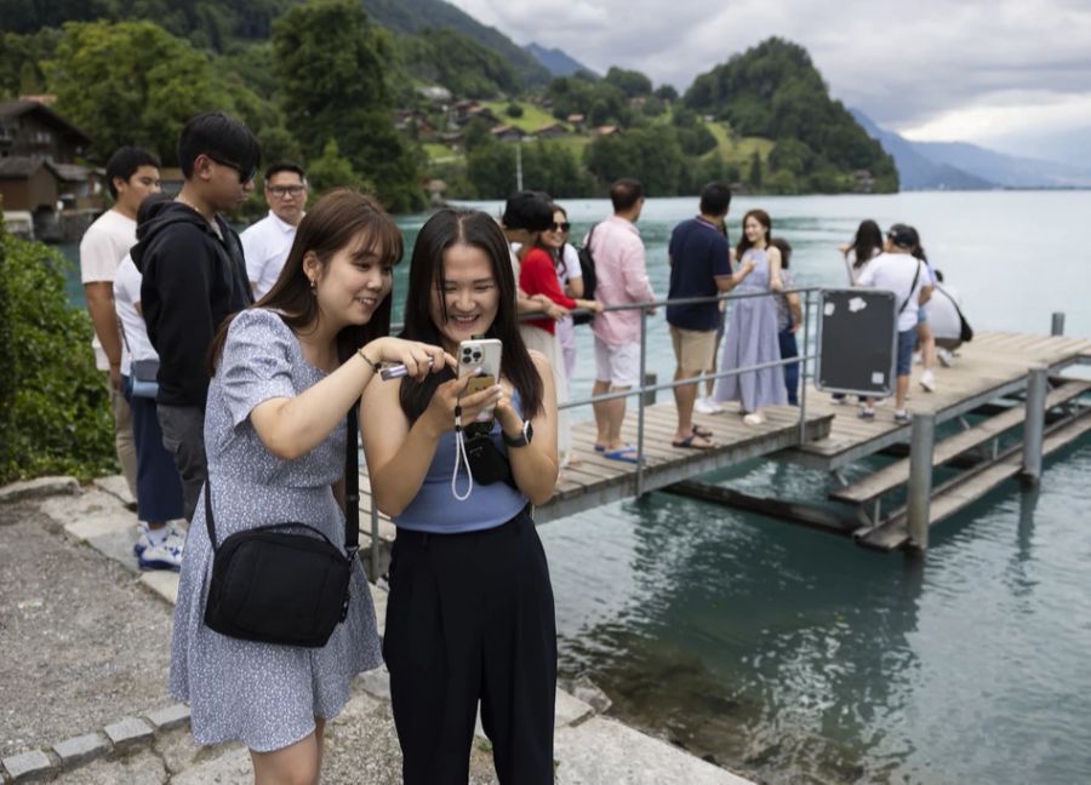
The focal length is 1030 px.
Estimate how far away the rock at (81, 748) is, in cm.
353.7
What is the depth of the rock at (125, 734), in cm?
364.1
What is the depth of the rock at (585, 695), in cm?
483.6
